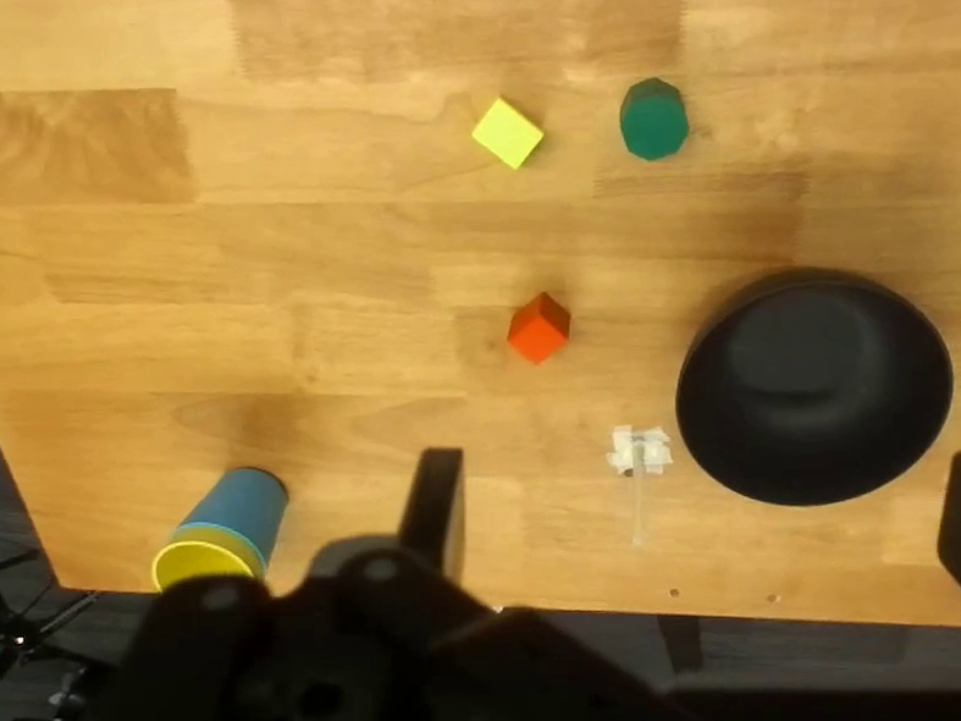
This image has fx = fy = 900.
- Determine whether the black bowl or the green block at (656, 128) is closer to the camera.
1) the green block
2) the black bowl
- 1) the green block
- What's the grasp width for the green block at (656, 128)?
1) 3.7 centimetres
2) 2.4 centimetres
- 1) 3.7 centimetres
